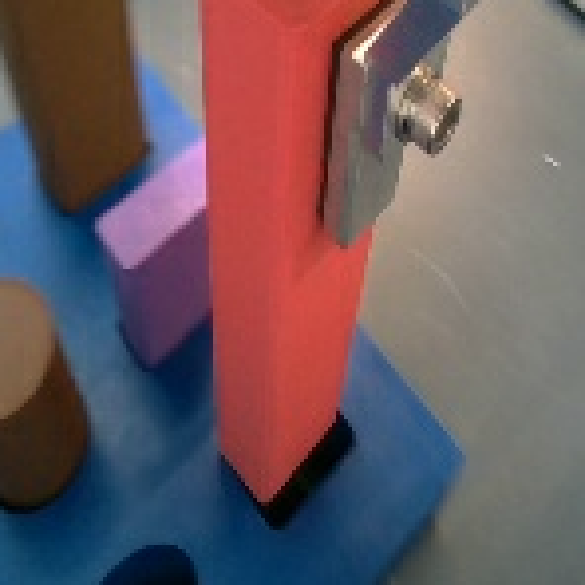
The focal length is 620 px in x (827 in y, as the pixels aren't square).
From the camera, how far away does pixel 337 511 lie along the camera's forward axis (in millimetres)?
224

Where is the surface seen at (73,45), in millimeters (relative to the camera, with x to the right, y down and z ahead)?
(-83, -70, 230)

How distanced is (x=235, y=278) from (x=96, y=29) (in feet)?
0.392

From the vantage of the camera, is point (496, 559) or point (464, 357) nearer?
point (496, 559)

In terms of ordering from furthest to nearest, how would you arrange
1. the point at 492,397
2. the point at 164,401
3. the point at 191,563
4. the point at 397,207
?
1. the point at 397,207
2. the point at 492,397
3. the point at 164,401
4. the point at 191,563

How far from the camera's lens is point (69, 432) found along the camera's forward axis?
211 millimetres

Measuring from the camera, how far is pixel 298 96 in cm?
12.2

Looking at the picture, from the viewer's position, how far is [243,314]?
16.7 cm

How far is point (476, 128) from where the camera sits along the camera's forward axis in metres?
0.379

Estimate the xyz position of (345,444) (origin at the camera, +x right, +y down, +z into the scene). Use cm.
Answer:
(2.1, 4.5, 24.6)

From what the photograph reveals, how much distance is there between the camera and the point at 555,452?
29.2 centimetres

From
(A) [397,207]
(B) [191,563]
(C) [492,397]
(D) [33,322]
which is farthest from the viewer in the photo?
(A) [397,207]

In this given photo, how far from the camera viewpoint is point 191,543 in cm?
21.7

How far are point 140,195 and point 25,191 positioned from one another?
94 millimetres

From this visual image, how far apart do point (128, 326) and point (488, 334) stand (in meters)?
0.181

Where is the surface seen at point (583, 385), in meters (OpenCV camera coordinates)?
(0.142, 0.034, 0.308)

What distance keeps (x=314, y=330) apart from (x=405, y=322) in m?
0.151

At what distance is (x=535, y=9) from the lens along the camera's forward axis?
431 mm

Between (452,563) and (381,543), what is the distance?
63 millimetres

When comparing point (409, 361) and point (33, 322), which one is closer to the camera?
point (33, 322)

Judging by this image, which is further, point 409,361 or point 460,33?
point 460,33

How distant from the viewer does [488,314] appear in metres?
0.322

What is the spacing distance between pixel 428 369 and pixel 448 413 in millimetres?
19
